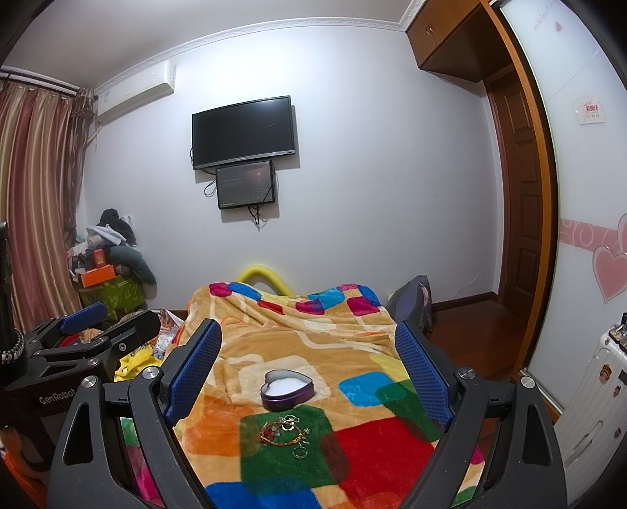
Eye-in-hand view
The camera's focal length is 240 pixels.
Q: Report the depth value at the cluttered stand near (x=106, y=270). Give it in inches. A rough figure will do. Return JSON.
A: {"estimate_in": 50}
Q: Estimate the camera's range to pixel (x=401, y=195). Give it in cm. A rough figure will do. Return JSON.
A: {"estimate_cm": 159}
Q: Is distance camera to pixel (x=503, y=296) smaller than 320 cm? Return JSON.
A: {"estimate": true}
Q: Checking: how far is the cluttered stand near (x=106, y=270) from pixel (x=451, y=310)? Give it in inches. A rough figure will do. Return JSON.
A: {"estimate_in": 106}
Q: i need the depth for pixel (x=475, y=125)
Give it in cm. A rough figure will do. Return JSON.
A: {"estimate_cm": 144}
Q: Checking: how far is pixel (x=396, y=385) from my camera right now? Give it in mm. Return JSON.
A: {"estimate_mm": 405}
